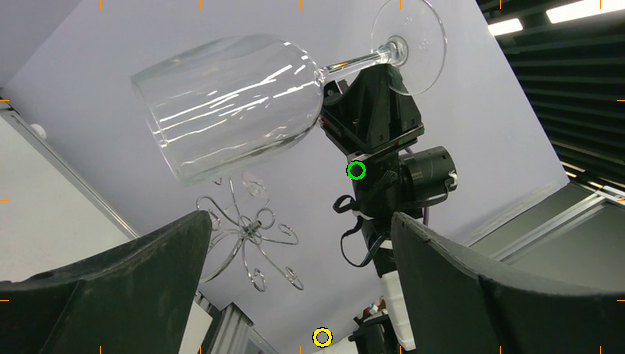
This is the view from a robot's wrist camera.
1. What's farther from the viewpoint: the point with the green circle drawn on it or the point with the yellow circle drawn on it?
The point with the yellow circle drawn on it
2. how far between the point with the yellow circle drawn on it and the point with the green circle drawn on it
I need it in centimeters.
About 74.5 centimetres
